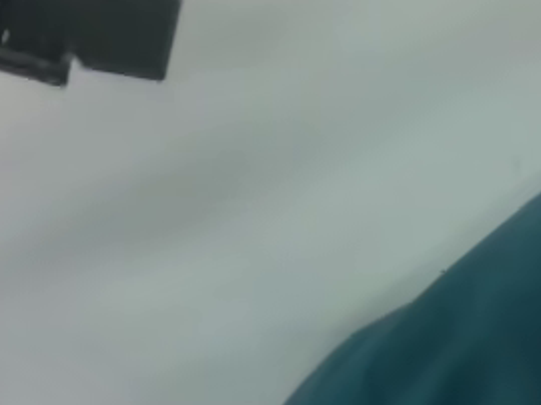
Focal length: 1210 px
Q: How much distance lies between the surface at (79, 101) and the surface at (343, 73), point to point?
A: I get 0.084 meters.
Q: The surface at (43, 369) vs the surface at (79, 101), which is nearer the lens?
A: It's the surface at (43, 369).
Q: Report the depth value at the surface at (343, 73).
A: Roughly 0.372 meters from the viewpoint.
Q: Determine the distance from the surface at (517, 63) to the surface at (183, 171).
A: roughly 0.103 meters
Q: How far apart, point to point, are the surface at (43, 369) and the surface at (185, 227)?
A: I get 0.056 meters.
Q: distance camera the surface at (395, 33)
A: It's roughly 0.376 meters from the lens.
